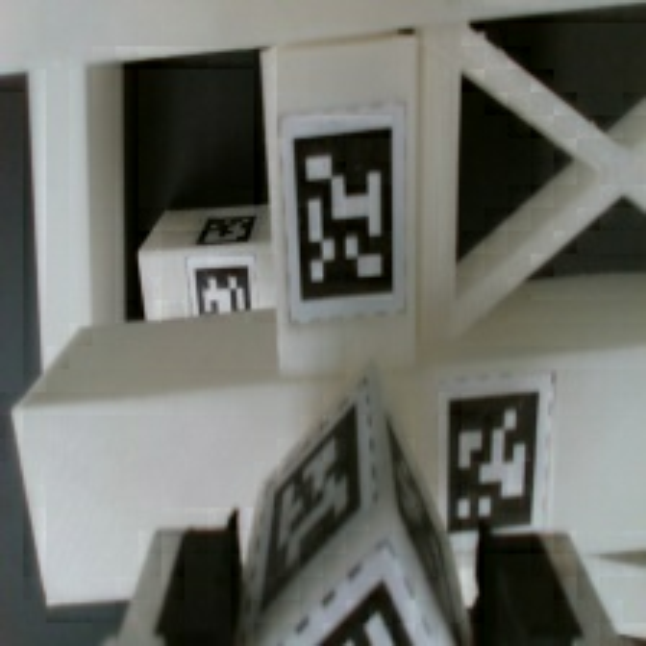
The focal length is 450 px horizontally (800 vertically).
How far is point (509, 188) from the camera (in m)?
0.19
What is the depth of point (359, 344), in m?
0.10
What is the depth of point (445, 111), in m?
0.10
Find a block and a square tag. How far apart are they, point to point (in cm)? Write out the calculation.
Block: pixel (203, 260), depth ≈ 16.0 cm
Square tag: pixel (344, 186), depth ≈ 9.2 cm
Difference across the image ≈ 4.7 cm
Depth difference = 16.0 - 9.2 = 6.8 cm
Total distance = √(difference across the image² + depth difference²) = √(4.7² + 6.8²) = 8.3 cm
